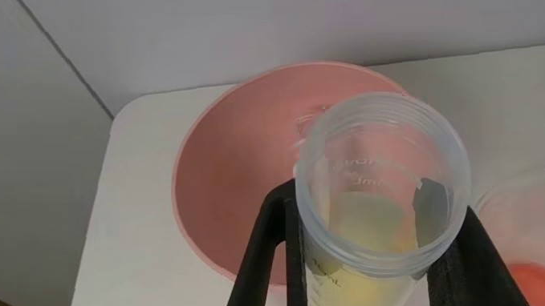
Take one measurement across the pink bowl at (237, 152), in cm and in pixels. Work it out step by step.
Physical span: about 14.1 cm
Opposite edges: (183, 234), (341, 63)
Span in the image = sqrt((341 - 183)^2 + (234 - 63)^2) = 233 px
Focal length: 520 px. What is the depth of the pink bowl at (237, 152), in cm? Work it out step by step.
Depth = focal length * physical span / span in the image = 520 * 14.1 / 233 = 31.5 cm
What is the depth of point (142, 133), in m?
0.42
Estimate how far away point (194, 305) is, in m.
0.34
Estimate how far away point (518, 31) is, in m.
0.39
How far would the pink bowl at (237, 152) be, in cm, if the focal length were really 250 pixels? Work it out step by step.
Depth = focal length * physical span / span in the image = 250 * 14.1 / 233 = 15.1 cm
